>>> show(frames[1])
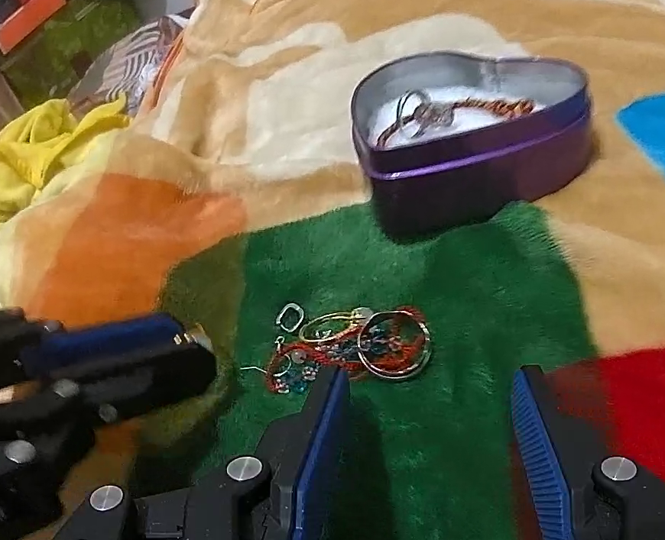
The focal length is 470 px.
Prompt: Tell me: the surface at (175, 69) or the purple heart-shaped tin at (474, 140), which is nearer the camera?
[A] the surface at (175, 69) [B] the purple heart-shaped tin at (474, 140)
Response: [B] the purple heart-shaped tin at (474, 140)

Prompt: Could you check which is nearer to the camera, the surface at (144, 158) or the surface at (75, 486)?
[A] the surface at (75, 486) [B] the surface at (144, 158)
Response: [A] the surface at (75, 486)

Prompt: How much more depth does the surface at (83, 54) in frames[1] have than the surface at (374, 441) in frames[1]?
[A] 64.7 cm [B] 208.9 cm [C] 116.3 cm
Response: [C] 116.3 cm

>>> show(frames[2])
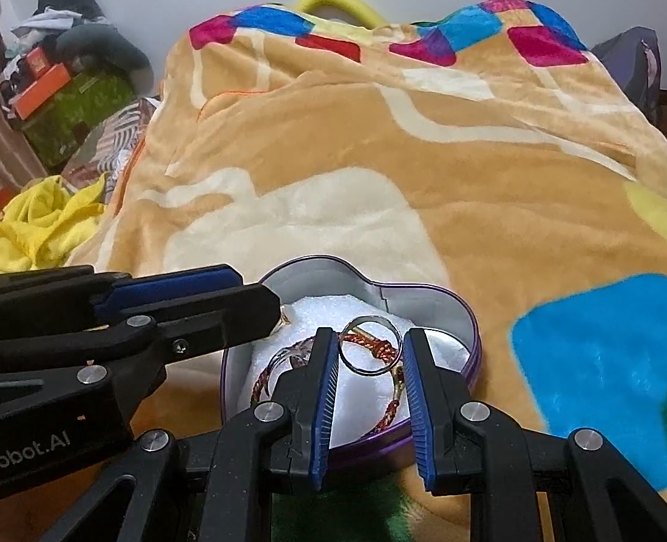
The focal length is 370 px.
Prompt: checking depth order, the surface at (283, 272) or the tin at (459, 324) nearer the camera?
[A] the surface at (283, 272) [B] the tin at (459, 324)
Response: [B] the tin at (459, 324)

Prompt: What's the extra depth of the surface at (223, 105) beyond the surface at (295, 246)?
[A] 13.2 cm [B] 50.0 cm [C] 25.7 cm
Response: [C] 25.7 cm

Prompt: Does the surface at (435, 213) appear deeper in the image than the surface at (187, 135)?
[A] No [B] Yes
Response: [A] No

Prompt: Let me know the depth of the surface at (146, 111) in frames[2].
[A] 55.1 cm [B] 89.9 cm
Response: [B] 89.9 cm

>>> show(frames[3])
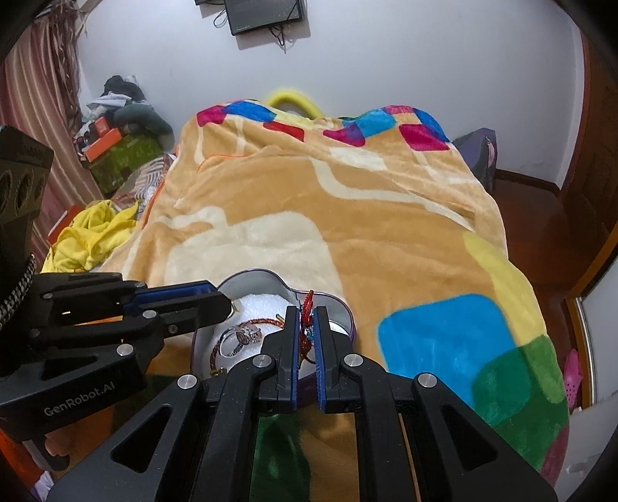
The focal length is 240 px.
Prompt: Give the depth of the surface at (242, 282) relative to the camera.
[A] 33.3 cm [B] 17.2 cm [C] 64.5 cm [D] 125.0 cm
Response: [B] 17.2 cm

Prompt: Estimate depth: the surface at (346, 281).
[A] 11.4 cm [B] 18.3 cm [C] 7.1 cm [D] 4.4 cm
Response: [B] 18.3 cm

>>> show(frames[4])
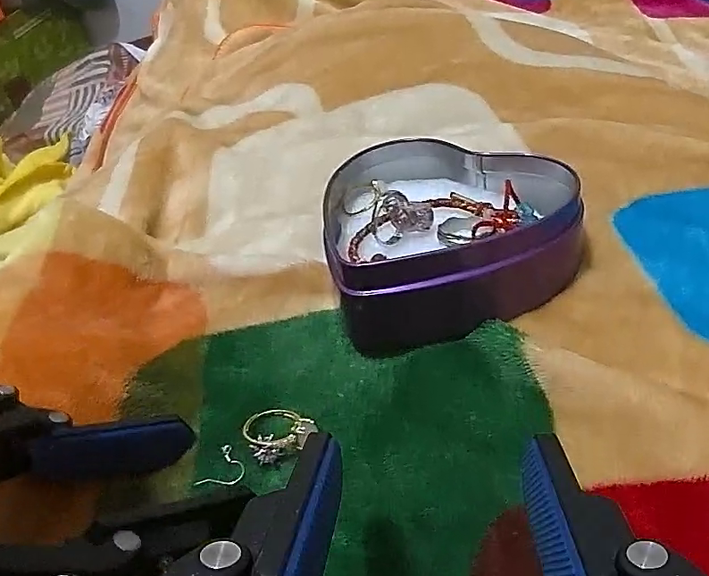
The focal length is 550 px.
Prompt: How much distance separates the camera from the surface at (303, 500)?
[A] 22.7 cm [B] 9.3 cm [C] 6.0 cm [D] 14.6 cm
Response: [B] 9.3 cm

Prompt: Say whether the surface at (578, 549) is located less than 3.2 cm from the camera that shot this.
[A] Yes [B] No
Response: [B] No

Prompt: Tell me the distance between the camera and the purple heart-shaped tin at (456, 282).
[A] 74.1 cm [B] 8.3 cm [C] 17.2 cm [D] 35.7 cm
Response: [C] 17.2 cm

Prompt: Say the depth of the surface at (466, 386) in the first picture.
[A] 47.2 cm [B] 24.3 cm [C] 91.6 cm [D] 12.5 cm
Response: [D] 12.5 cm

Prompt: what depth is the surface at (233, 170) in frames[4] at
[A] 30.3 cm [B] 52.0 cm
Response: [A] 30.3 cm

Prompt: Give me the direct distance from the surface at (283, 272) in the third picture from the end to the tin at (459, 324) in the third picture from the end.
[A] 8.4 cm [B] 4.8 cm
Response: [A] 8.4 cm

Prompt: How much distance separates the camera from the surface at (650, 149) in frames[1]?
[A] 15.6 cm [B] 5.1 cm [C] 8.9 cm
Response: [A] 15.6 cm

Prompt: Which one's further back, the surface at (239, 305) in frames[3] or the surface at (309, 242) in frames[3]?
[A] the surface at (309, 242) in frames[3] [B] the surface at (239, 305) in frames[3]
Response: [A] the surface at (309, 242) in frames[3]

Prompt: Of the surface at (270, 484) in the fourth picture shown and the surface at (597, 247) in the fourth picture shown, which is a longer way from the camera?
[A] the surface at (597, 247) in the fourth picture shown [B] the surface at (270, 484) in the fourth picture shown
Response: [A] the surface at (597, 247) in the fourth picture shown

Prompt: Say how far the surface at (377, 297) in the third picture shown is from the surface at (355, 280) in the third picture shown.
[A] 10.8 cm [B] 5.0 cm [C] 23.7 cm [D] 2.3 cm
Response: [D] 2.3 cm

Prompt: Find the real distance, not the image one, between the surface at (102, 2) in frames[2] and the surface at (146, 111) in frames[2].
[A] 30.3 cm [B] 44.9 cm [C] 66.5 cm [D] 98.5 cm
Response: [D] 98.5 cm

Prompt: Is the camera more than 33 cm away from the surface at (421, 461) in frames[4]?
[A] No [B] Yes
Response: [A] No

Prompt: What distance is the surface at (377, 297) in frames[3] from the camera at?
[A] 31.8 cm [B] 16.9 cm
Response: [B] 16.9 cm

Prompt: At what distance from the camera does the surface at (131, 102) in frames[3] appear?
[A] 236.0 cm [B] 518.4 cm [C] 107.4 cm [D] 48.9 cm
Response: [C] 107.4 cm

